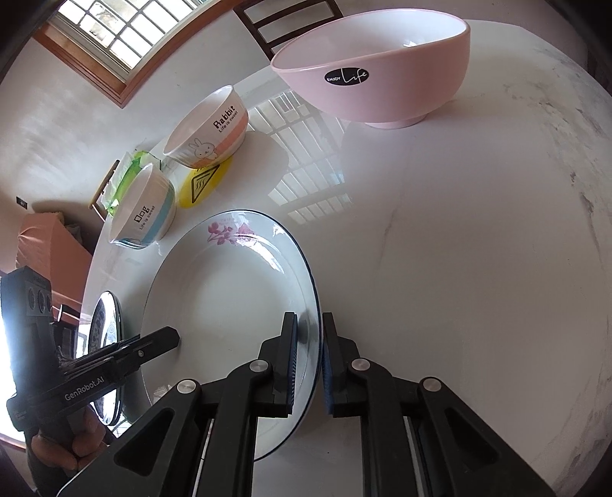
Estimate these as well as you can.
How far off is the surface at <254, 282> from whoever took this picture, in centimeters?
about 15.9 centimeters
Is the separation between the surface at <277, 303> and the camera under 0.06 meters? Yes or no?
no
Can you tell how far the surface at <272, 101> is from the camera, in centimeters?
about 27.3 centimeters
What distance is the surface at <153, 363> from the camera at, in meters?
about 0.158 meters
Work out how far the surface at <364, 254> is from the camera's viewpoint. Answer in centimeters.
about 13.3 centimeters
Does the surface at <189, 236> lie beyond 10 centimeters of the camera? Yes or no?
yes
